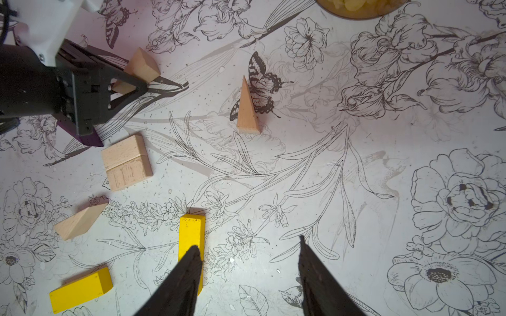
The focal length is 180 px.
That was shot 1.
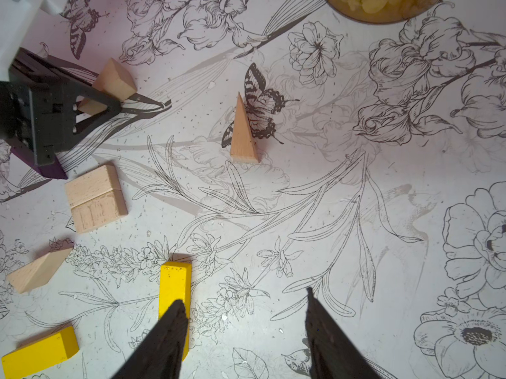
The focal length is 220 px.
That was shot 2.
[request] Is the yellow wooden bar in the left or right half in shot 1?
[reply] left
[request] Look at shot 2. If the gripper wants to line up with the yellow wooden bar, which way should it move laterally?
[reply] left
